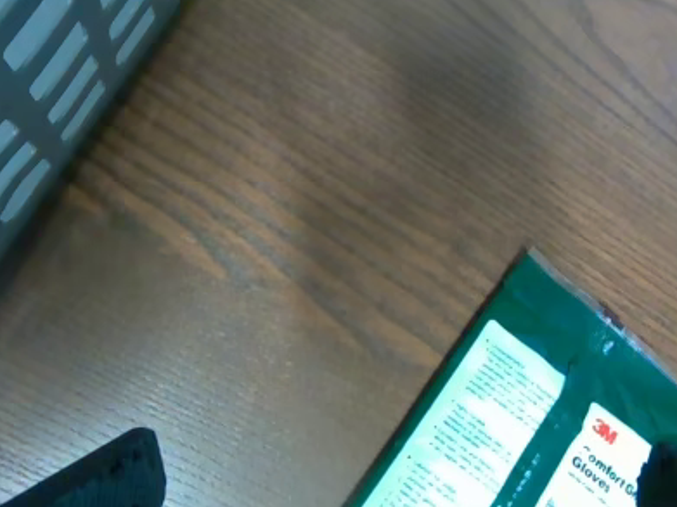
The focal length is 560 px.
In this picture, how far from the camera is point (196, 0)?
It's about 29.4cm away.
How much distance separates the camera from point (341, 158)?
29.1cm.
How far does point (407, 40) lie from the point of view of this shot?
Point (407, 40) sits about 30.8cm away.
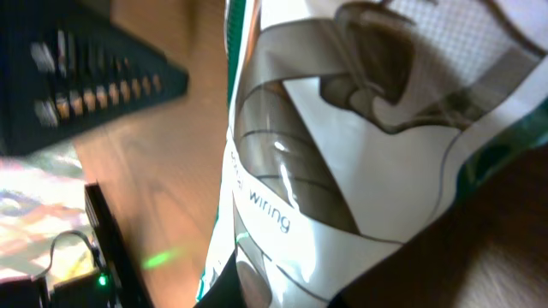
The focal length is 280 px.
In this picture, how far from the camera is point (145, 176)?
It's about 29.6cm away.
How much distance separates the camera from point (139, 56)?
13.1cm.
How far does point (471, 278) lie from the point of view of this shot?
Point (471, 278) sits about 8.4cm away.
